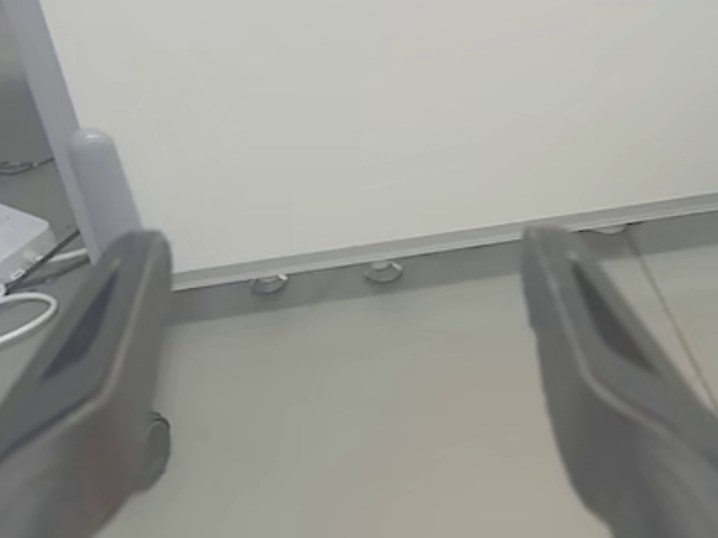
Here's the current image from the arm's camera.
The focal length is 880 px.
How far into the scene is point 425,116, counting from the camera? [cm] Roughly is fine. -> 76 cm from the camera.
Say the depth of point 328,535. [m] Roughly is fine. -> Point 328,535 sits about 0.70 m away.
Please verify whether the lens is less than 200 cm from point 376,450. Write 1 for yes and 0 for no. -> 1
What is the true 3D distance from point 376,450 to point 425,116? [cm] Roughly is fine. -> Looks like 29 cm.
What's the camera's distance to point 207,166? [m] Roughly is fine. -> Point 207,166 sits about 0.77 m away.
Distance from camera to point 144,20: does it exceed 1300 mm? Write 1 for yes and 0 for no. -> 0
